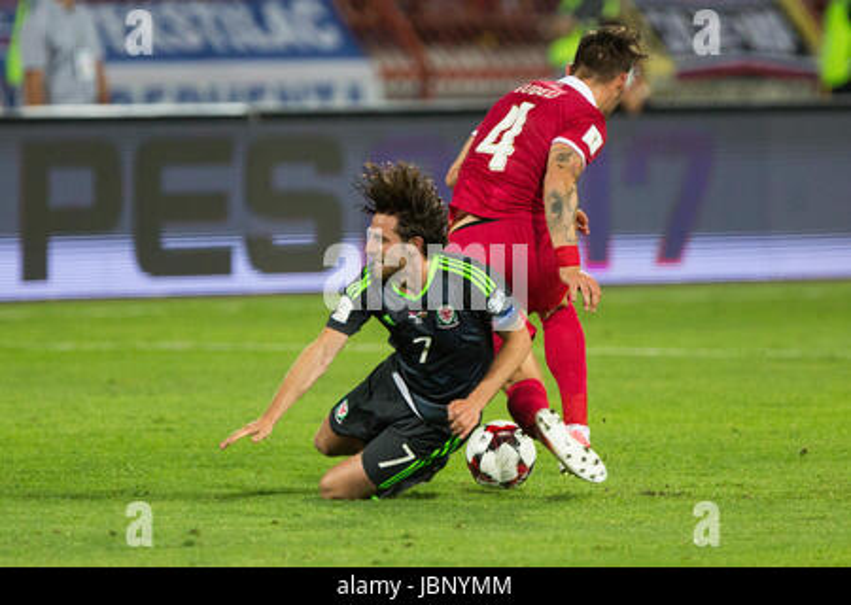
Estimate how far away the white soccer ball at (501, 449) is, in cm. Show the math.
Edge pixels: (464, 452), (537, 452)
Physical size: about 28.5 cm
Apparent size = 537 - 464 = 73 px
Focal length: about 3560 px
Distance = focal length * physical size / apparent size = 3560 * 28.5 / 73 = 1389.9 cm
